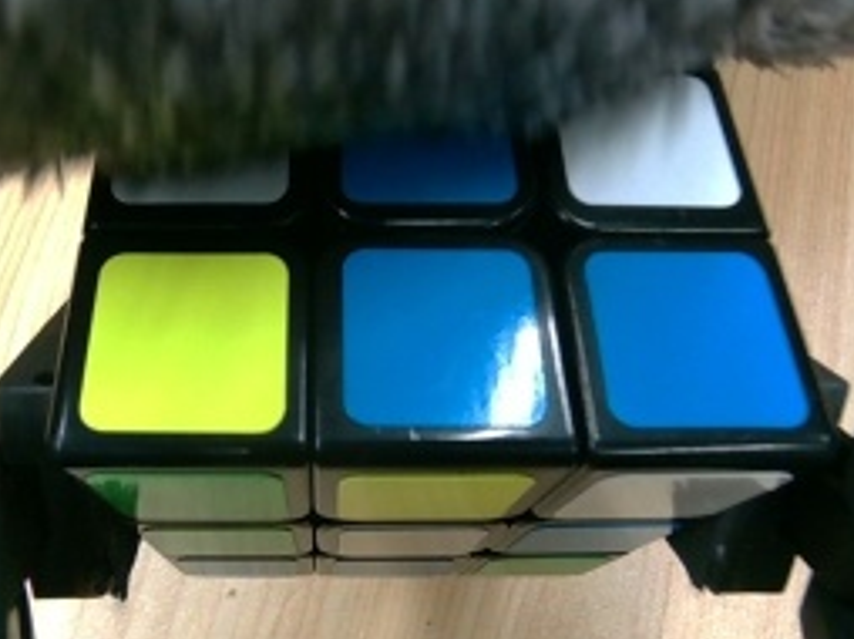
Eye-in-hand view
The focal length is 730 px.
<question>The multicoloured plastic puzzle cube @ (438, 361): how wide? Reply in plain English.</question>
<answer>The multicoloured plastic puzzle cube @ (438, 361): about 69 millimeters.</answer>
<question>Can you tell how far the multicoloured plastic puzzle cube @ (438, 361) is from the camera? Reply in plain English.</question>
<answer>Close to 66 millimeters.</answer>
